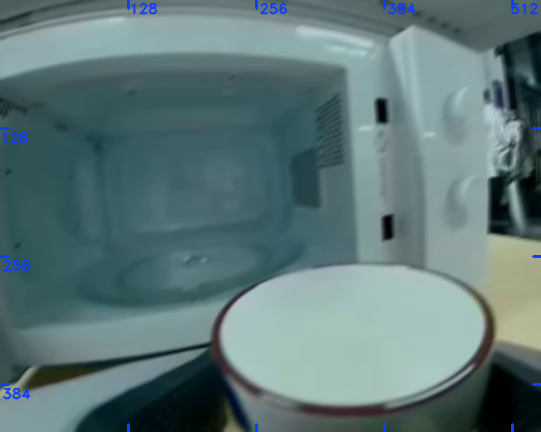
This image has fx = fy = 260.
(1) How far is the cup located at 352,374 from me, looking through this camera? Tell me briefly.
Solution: Close to 0.059m.
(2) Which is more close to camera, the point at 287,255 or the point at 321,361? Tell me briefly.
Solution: Should be the point at 321,361.
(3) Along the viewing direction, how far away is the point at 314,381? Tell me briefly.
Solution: About 0.060m from the camera.
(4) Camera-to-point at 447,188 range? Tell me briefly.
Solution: 0.178m or so.
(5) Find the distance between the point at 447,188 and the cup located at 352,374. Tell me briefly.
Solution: Somewhere around 0.184m.
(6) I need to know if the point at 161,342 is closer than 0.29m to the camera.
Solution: Yes.
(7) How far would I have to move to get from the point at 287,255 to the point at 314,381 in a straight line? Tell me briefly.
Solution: Looks like 0.220m.
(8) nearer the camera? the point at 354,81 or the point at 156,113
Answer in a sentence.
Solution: The point at 354,81 is closer.
